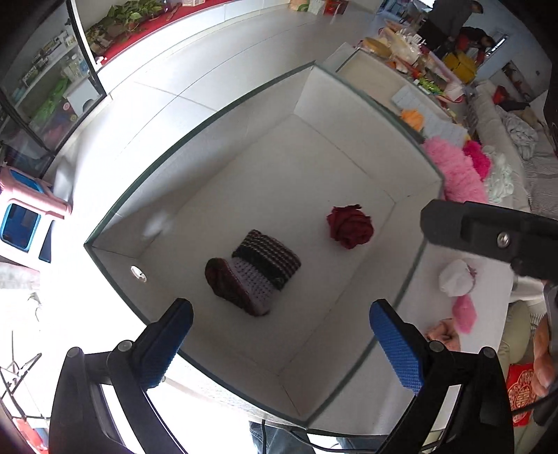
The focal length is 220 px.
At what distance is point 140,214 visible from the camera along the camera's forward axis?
0.15 metres

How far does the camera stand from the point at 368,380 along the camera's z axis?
227 millimetres

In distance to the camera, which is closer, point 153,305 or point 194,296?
point 153,305

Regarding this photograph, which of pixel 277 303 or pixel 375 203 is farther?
pixel 375 203

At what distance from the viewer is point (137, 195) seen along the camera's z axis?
130mm

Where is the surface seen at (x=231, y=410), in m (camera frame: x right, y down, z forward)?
(-0.059, 0.206, 0.190)

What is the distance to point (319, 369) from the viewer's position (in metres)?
0.16

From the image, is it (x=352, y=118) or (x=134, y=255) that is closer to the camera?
(x=134, y=255)

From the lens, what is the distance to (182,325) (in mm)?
89

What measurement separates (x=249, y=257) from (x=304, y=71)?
0.21 meters

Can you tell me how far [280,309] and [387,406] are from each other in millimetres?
246

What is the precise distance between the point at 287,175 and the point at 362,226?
0.355ft

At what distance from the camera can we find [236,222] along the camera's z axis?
23.3cm

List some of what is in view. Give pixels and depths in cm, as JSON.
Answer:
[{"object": "box", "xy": [232, 137], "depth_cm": 19.9}, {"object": "knitted hat", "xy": [253, 271], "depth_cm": 18.3}]

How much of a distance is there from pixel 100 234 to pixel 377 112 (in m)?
0.29

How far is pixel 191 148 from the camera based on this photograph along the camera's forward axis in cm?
15.1

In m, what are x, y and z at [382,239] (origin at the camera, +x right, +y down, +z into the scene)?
(0.128, 0.002, 0.249)

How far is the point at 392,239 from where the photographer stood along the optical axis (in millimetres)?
227
